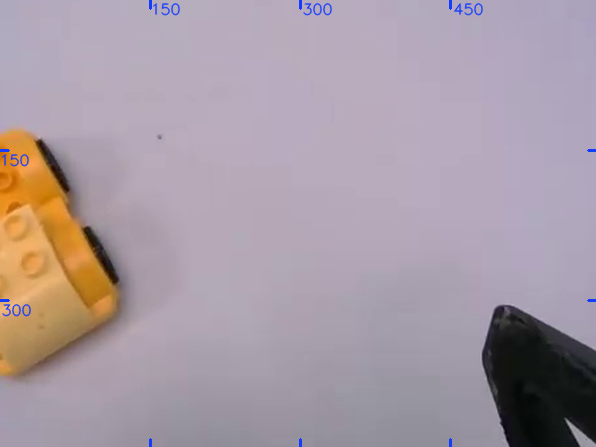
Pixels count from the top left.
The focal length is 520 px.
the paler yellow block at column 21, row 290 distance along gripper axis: 7.0cm.
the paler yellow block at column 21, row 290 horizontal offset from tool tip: 7.5cm to the left.
